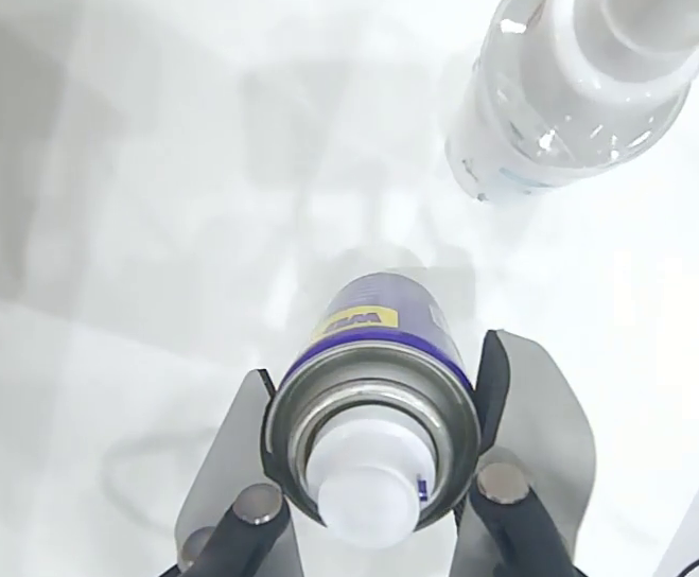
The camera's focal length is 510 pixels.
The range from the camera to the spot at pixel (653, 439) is 7.4 inches.
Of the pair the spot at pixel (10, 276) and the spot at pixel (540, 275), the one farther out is the spot at pixel (10, 276).
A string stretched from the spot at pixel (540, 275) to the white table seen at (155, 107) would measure 6.1 inches.
